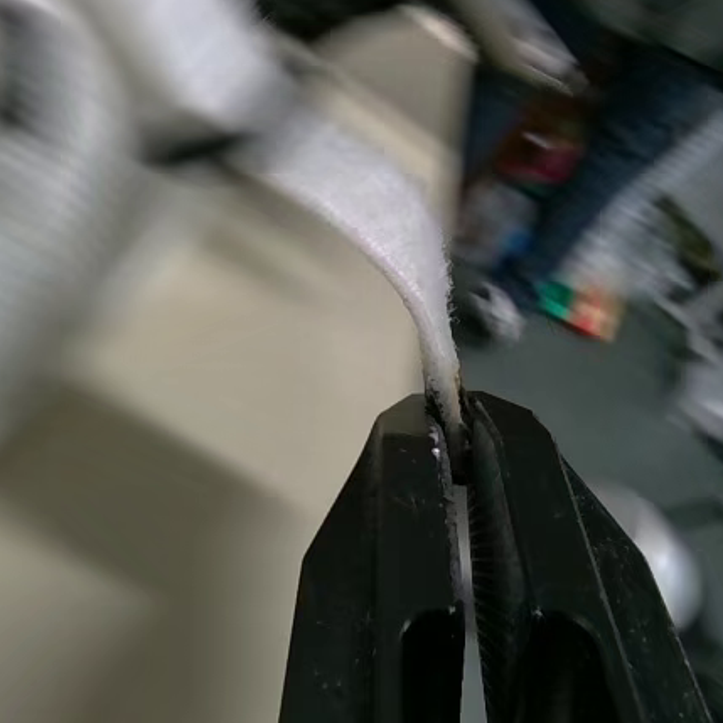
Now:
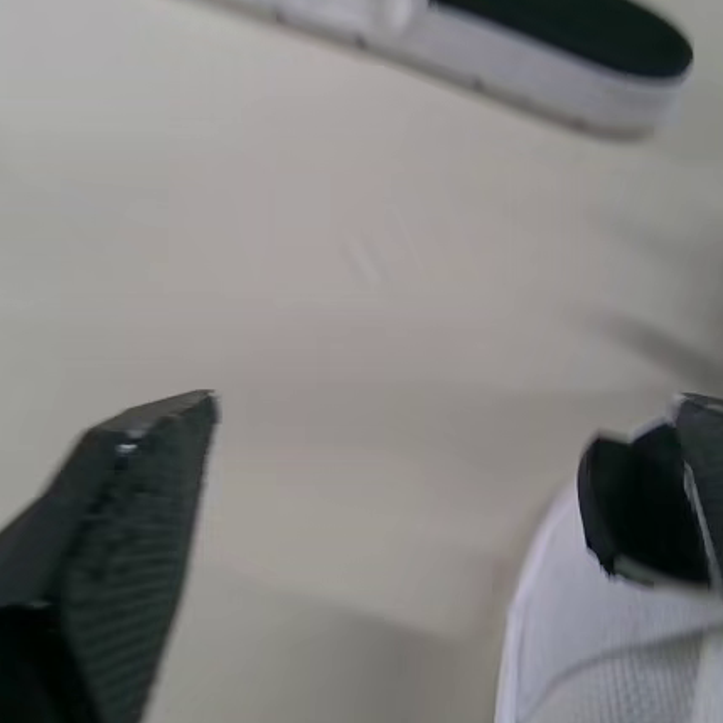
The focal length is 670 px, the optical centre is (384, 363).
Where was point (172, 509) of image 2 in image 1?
on the gripper
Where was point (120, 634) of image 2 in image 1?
on the gripper
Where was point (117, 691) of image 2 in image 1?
on the gripper
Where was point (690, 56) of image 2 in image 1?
out of view
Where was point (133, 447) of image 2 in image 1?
on the gripper
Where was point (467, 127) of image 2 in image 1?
out of view
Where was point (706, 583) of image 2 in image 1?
on the gripper
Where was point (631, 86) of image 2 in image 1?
out of view
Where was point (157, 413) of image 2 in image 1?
on the gripper
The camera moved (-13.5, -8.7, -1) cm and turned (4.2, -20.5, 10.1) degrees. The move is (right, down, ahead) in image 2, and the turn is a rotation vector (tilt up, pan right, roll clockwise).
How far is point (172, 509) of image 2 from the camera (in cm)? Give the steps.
Match in image 1: it moves with the camera, so can't triangulate
Depth ≈ 8.2 cm
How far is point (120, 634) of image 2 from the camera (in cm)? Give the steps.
Match in image 1: it moves with the camera, so can't triangulate
Depth ≈ 6.7 cm
